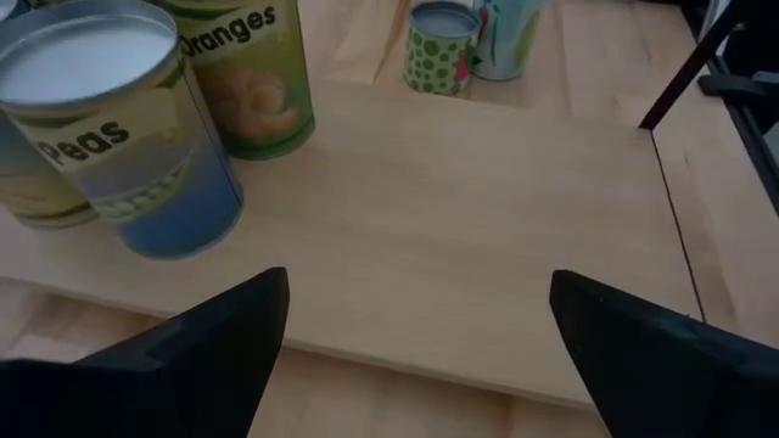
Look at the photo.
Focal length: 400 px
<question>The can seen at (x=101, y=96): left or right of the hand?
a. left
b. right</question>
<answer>a. left</answer>
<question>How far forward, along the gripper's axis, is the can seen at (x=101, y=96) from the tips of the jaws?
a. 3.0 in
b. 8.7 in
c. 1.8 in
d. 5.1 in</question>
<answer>c. 1.8 in</answer>
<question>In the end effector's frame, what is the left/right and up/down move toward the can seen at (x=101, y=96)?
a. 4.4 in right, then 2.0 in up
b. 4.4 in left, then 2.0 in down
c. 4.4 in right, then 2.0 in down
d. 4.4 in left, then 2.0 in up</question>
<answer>d. 4.4 in left, then 2.0 in up</answer>
